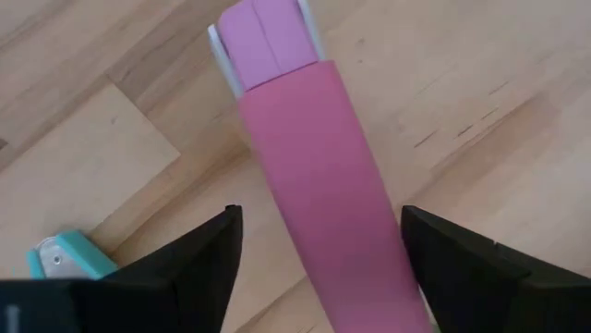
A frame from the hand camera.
Distance from camera: which is greater, the spot at (x=551, y=195) or the small teal-and-white staple remover near (x=68, y=262)?
=> the spot at (x=551, y=195)
Estimate the distance from the camera to the spot at (x=108, y=44).
=> 4.8 inches
If I'm looking through this camera, how far away is the spot at (x=390, y=138)?
=> 6.0 inches
Is the spot at (x=428, y=57) more distant from the camera than 2.9 inches?
=> yes
